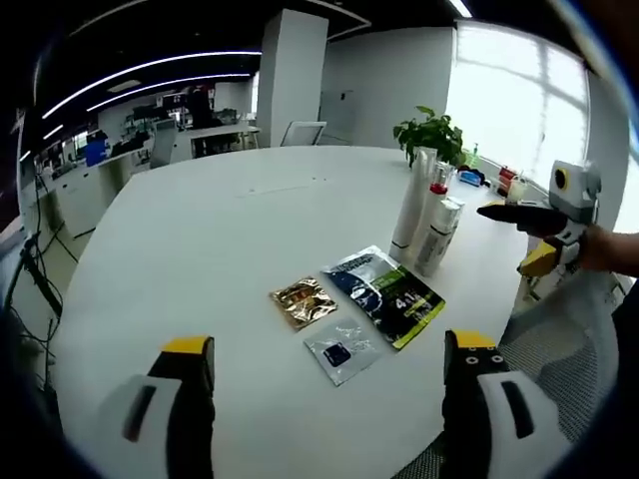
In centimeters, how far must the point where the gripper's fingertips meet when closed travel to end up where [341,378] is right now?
10.5

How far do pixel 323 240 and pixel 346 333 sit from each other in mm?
183

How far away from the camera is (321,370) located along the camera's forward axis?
0.183 metres

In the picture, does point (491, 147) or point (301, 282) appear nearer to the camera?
point (301, 282)

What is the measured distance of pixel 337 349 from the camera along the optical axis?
204 mm

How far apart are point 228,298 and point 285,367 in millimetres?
117

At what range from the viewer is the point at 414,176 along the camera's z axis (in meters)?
0.257

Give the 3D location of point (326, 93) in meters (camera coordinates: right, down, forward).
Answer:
(0.052, -2.655, 3.186)

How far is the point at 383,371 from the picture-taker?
0.184 metres

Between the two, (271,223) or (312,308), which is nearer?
(312,308)

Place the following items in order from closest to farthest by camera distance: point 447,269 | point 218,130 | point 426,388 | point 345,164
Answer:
point 426,388 < point 447,269 < point 345,164 < point 218,130

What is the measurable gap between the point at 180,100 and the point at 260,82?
2.525m

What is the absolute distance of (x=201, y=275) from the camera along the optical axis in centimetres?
26.8

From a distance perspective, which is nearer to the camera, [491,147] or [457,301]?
[457,301]

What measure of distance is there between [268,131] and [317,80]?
1058mm

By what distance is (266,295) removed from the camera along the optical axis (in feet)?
0.846

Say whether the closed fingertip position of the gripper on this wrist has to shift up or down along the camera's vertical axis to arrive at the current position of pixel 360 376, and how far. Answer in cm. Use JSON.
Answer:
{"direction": "down", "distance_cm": 9.0}

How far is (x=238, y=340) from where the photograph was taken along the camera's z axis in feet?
0.650

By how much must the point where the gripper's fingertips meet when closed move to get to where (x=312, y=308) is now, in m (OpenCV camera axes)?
(-0.012, 0.035, 0.124)

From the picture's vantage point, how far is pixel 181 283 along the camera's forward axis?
247 mm

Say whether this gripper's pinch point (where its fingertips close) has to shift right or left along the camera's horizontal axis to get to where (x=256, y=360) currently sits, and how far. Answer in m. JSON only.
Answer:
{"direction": "left", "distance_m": 0.067}

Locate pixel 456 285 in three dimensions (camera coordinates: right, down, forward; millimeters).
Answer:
(224, 80, 299)

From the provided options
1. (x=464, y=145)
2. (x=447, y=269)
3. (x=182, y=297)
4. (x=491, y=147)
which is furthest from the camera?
(x=464, y=145)

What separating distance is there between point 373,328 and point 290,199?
372 mm

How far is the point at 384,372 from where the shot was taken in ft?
0.599

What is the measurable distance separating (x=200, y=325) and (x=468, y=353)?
10.04 inches

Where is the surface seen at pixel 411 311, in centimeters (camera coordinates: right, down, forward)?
(11.5, 9.6, 24.8)
